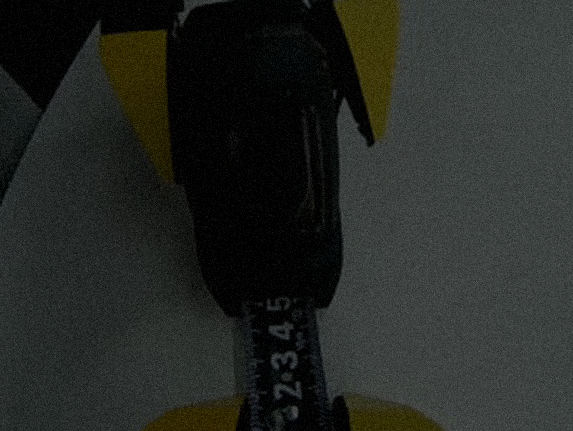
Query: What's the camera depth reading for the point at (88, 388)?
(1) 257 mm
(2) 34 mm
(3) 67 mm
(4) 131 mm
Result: 4
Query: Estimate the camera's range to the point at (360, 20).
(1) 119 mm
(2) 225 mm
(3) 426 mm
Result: 1
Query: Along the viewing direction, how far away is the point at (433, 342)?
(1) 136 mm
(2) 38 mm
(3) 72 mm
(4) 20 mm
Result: 1
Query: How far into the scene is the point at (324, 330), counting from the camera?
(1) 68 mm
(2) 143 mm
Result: 2
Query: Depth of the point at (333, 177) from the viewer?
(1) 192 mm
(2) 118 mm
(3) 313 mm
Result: 2
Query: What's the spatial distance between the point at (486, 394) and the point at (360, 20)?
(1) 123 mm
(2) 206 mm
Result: 1
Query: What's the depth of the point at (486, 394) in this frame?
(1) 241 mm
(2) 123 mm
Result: 2
